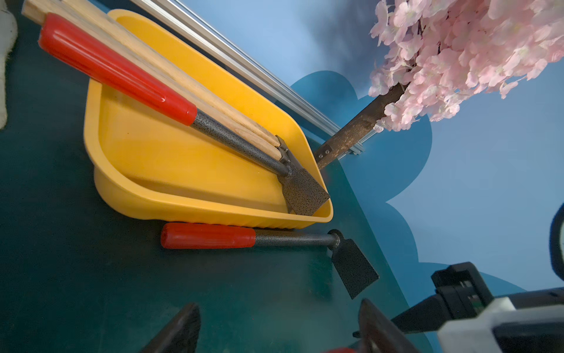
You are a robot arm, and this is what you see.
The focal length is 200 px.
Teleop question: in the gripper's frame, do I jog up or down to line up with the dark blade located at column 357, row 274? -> It's down.
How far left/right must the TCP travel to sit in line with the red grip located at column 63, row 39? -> Best guess: 14.3 centimetres left.
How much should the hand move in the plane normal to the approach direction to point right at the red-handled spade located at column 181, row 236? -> Go 9.7 centimetres left and 3.7 centimetres down.
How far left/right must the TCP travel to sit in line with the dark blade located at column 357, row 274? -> Best guess: 14.4 centimetres right.
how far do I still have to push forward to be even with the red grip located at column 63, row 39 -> 9.9 centimetres forward.
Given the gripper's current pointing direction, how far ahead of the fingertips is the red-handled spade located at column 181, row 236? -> 9.6 centimetres or so.
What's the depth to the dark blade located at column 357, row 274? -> Somewhere near 35.8 centimetres.
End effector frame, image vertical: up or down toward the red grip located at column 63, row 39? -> Shift up.
